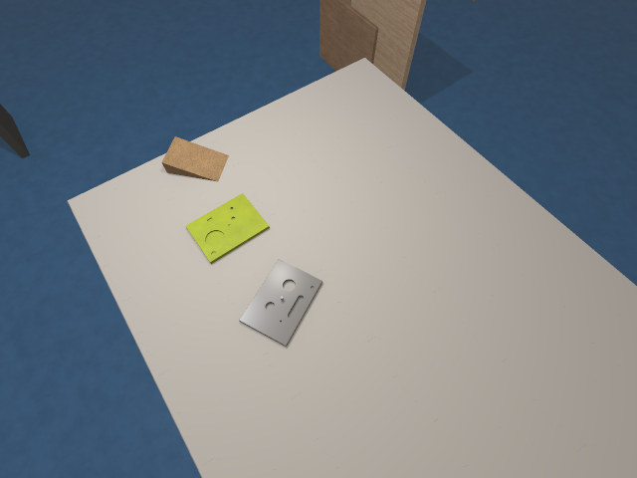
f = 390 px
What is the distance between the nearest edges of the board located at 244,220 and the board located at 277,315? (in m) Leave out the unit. 0.09
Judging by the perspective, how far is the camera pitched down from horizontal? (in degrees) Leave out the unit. 61
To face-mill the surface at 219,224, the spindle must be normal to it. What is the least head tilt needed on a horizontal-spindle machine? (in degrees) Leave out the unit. 89
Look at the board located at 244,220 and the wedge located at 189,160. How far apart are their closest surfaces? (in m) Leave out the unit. 0.08
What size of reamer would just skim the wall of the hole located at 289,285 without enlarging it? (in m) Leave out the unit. 0.03
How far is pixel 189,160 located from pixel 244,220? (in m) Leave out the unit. 0.24
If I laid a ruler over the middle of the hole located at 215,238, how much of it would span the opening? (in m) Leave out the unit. 0.05
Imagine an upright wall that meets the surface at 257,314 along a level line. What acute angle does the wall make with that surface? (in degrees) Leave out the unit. 90
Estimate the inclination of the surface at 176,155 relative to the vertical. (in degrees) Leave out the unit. 74
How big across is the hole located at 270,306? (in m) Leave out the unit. 0.02
